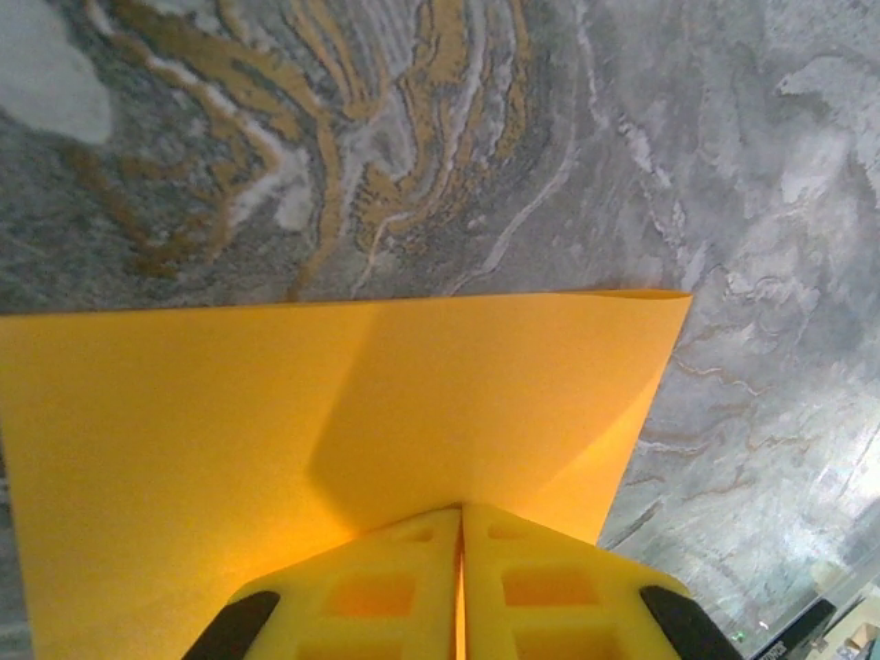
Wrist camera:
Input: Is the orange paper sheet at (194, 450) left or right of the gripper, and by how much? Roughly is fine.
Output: Left by 0.03 m.
